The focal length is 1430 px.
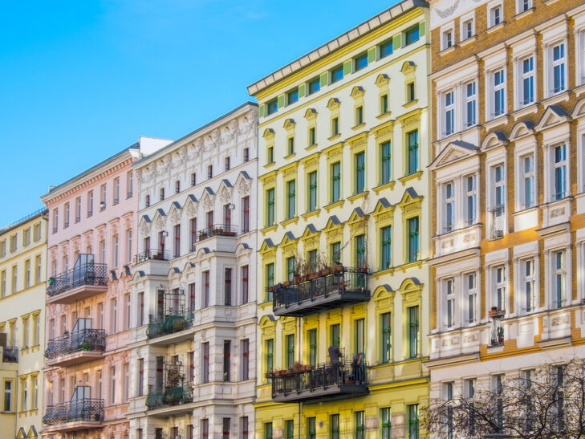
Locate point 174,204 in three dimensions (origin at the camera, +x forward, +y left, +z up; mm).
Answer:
(68890, 5673, 733)

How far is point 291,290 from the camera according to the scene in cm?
5650

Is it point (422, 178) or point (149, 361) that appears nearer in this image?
point (422, 178)

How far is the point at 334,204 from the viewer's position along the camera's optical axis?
55952 mm

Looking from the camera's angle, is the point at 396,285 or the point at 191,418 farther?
the point at 191,418

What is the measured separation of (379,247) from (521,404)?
1621cm

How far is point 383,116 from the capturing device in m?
53.4

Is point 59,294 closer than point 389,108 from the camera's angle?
No

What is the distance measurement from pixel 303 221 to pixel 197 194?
10.3m

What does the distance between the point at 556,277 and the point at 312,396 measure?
14.2m

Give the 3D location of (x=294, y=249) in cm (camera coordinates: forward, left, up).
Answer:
(5867, -10, -125)

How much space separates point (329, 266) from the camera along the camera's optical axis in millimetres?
54780

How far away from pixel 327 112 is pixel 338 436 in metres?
12.9

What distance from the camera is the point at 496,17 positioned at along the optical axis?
4801 centimetres

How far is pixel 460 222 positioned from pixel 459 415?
10887 millimetres

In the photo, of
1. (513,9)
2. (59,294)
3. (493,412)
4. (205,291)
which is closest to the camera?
(493,412)

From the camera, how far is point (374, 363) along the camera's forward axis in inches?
2067

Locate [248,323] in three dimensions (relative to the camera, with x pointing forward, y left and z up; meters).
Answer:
(61.76, 1.91, -4.51)

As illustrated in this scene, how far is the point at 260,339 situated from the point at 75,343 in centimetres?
1955

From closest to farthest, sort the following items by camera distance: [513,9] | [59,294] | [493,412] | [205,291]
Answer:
1. [493,412]
2. [513,9]
3. [205,291]
4. [59,294]

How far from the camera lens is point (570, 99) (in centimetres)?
4343

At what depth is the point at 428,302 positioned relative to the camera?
1958 inches

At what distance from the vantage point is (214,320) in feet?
205
